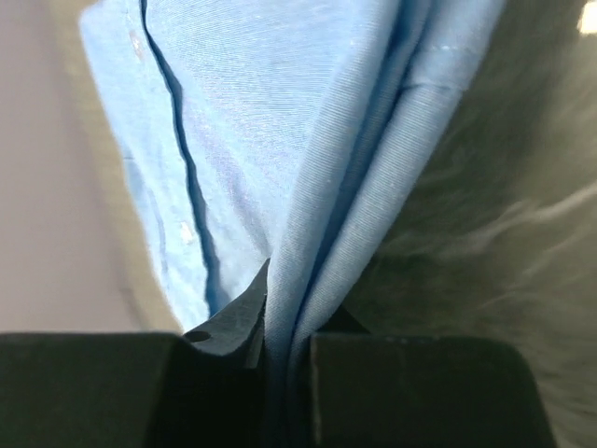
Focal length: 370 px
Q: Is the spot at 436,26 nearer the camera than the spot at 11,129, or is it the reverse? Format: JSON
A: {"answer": "spot at 436,26"}
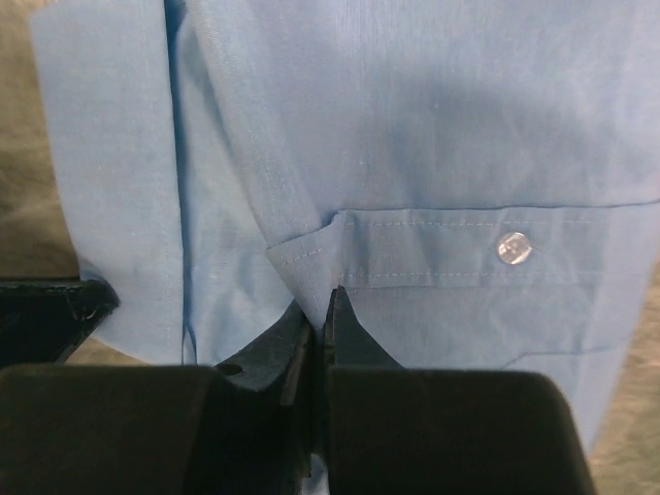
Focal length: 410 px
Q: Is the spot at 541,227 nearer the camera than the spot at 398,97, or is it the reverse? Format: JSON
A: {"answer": "spot at 398,97"}
